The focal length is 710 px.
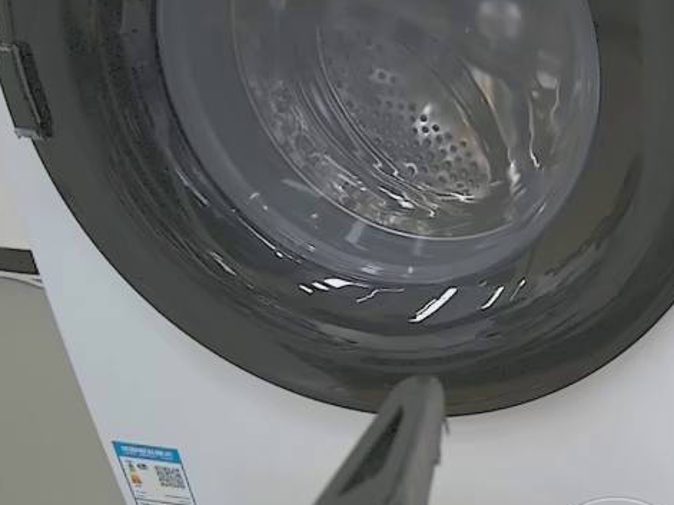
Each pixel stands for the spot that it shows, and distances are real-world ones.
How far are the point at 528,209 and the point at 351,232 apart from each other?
155mm

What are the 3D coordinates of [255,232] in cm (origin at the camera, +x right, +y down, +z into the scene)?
(-6.2, -1.5, 63.3)

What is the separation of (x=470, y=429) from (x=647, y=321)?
20.7 centimetres

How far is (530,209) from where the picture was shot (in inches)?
21.02

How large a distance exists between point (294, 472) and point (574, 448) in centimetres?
28.4

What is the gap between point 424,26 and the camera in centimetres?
55.3

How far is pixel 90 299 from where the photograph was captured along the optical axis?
723 millimetres

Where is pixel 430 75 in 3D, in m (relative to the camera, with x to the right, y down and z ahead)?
(0.072, -0.138, 0.567)

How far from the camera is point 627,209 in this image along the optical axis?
0.47 meters

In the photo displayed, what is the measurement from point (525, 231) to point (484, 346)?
3.92 inches

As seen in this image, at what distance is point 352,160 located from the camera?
61.5cm

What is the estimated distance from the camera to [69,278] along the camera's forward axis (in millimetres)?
722

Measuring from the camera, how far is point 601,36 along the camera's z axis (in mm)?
448

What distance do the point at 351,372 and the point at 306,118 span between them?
21.1cm

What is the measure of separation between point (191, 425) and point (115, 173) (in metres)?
0.26

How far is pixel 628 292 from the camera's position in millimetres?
487

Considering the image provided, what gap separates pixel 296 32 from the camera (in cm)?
59.3

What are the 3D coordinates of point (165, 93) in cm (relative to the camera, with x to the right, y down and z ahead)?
(-12.3, -11.9, 62.2)
